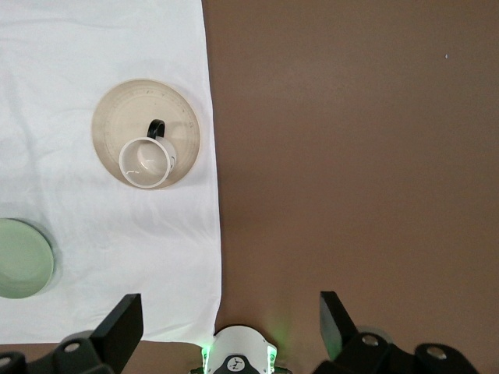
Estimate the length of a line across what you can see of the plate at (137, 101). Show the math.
Actual size ≈ 21.9 cm
Opposite edges: (92, 134), (199, 134)
Size in pixels = 199 − 92 = 107 px
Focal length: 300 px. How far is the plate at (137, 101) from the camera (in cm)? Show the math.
Depth = focal length × actual size / size in pixels = 300 × 21.9 / 107 = 61.4 cm
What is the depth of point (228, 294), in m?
0.717
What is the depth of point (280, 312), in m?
0.726
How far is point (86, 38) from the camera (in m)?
0.588
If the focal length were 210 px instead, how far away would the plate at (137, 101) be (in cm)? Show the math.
Depth = focal length × actual size / size in pixels = 210 × 21.9 / 107 = 43.0 cm
